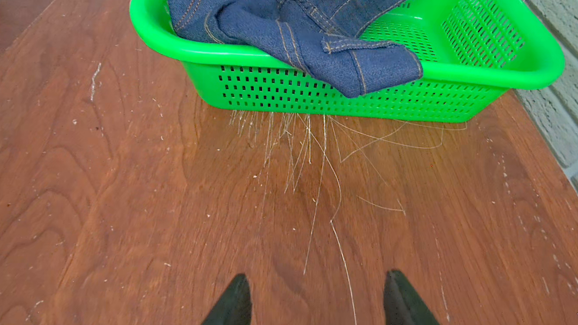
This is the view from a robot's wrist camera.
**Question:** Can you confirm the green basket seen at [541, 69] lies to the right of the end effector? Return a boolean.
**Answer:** true

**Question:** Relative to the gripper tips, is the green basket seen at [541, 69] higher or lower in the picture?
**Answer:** Higher.

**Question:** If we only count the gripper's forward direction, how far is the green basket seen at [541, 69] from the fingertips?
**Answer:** Approx. 176 millimetres.

